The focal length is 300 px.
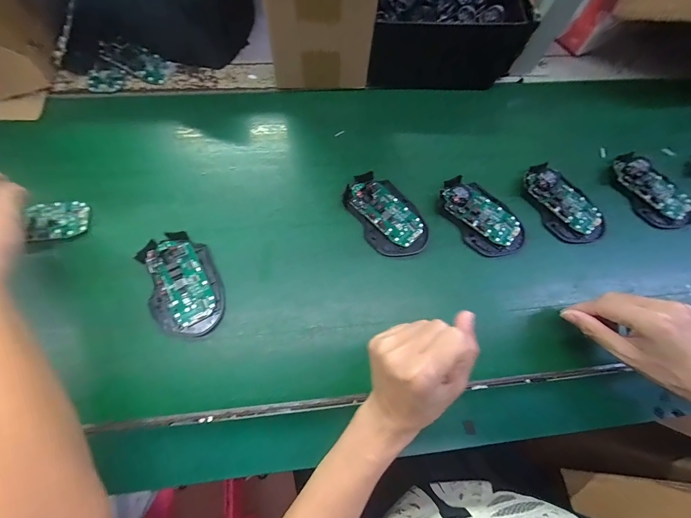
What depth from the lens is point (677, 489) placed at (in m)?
0.280

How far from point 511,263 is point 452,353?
0.687 feet

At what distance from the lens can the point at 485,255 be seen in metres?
0.353

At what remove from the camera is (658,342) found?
0.250 m

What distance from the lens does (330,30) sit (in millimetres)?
344

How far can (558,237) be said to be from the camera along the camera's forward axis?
1.198 ft

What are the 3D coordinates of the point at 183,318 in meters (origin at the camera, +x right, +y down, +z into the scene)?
(-0.168, 0.062, 0.308)

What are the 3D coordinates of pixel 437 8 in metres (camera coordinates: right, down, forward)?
(0.127, -0.345, 0.408)

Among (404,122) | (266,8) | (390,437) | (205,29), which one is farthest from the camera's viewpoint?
(404,122)

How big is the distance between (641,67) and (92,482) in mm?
890

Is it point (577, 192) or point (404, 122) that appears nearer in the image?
point (577, 192)

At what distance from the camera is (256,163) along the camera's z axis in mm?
378

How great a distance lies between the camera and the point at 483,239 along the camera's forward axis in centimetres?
35.5

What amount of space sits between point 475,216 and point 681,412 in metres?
0.281

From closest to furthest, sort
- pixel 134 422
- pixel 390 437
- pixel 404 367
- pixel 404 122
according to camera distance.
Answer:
pixel 404 367
pixel 390 437
pixel 134 422
pixel 404 122

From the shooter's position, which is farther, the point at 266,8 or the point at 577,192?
the point at 577,192

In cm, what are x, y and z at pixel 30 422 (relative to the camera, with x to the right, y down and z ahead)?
(-21.6, 11.3, 20.3)

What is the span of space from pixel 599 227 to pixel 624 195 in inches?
2.84

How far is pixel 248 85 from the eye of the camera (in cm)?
40.9

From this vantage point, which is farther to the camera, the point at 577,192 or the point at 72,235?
the point at 577,192

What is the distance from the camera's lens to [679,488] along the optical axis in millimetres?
280

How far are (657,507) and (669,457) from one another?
0.077m

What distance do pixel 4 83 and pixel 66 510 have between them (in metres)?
0.476
